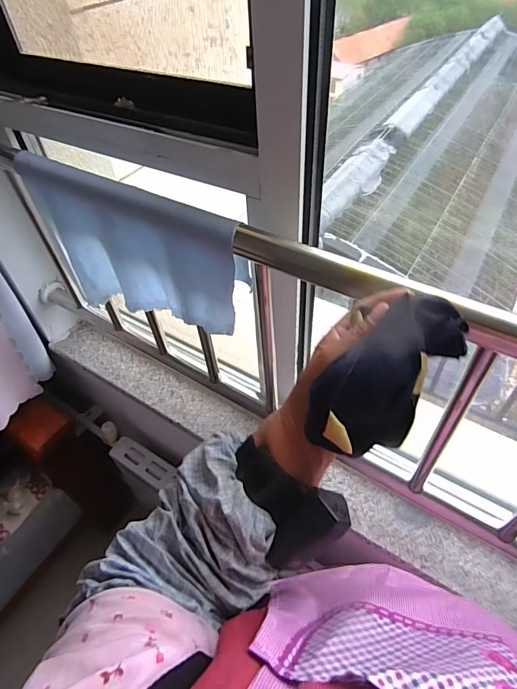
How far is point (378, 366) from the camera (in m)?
0.277
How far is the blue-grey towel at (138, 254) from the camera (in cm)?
62.4
